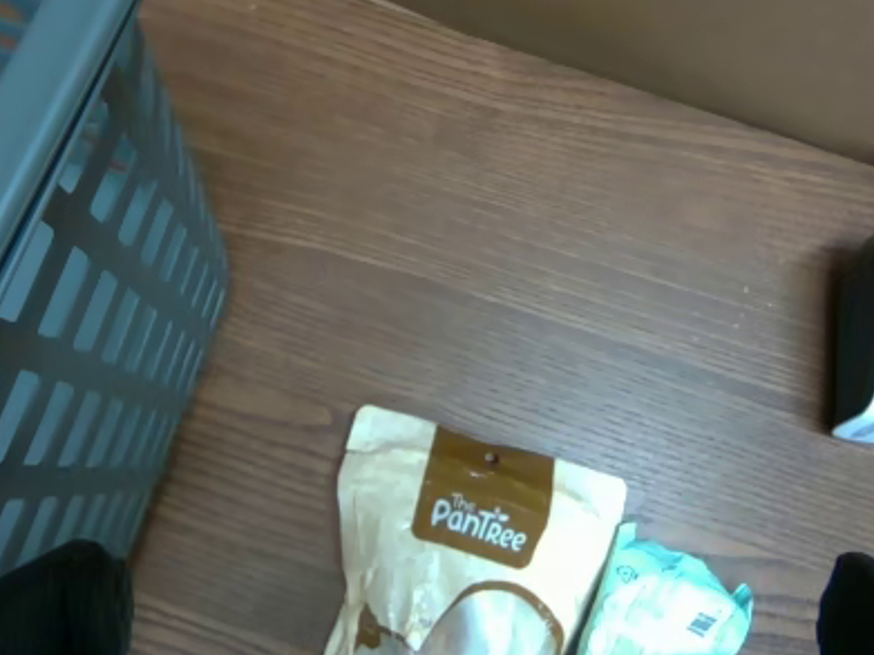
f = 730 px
end effector tip to the PanTree snack bag at pixel (479, 519) distance (centimetres): 28
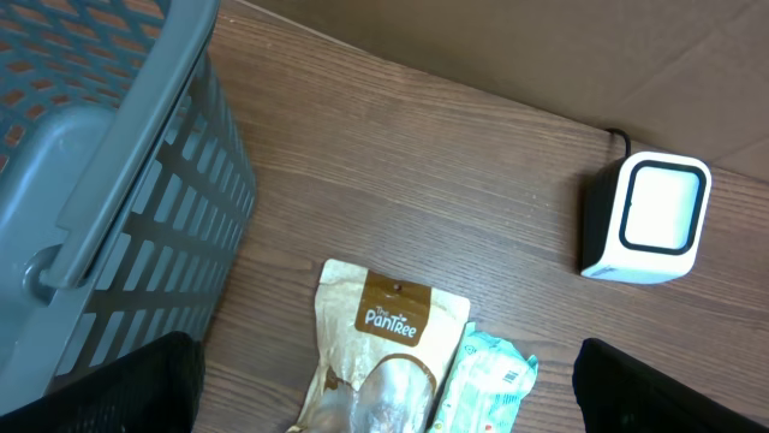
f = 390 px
end effector tip to the grey basket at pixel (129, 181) distance (centimetres): 12
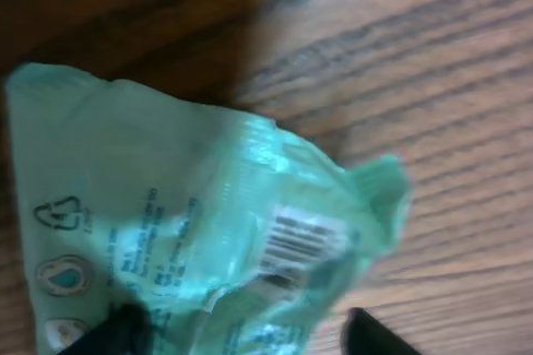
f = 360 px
end effector tip to the green packet distance (centimetres): 4
